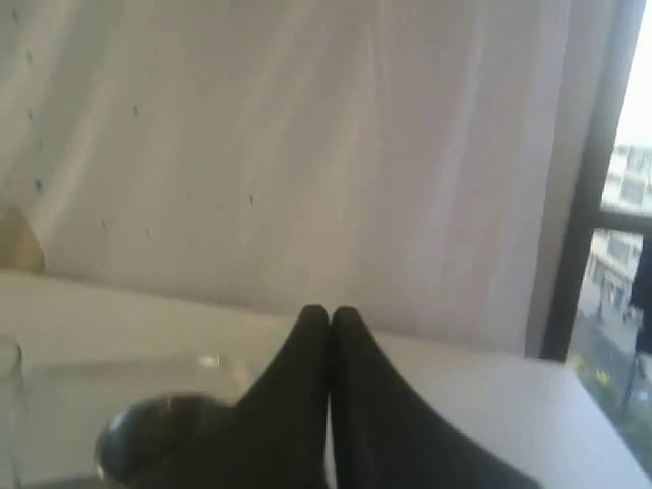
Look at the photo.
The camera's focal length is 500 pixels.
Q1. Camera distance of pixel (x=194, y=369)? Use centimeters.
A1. 61.9

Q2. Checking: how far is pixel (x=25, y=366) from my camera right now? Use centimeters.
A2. 59.0

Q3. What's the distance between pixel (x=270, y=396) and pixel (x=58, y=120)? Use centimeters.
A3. 83.2

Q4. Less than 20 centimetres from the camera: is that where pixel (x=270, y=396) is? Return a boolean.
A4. True

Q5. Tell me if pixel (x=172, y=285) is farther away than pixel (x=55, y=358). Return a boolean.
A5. True

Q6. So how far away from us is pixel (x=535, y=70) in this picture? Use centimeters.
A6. 68.1

